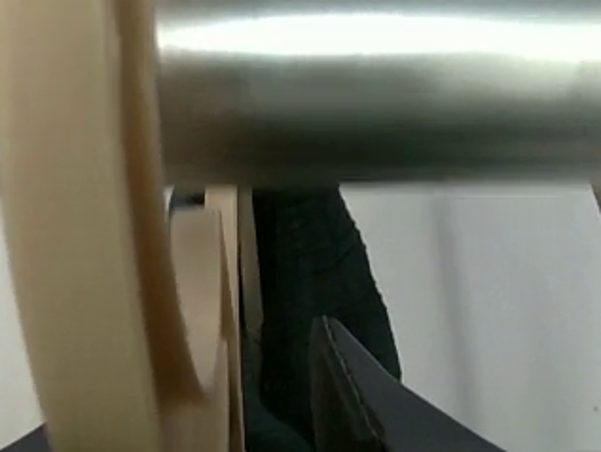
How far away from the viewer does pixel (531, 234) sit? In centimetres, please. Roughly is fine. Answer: 66 centimetres
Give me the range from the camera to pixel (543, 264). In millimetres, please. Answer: 643 millimetres
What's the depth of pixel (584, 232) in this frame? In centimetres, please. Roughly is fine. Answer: 66 centimetres
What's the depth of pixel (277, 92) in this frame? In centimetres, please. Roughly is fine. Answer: 7 centimetres
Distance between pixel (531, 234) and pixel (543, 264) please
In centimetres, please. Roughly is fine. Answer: 3 centimetres
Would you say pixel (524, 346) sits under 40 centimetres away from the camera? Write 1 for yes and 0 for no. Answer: 0
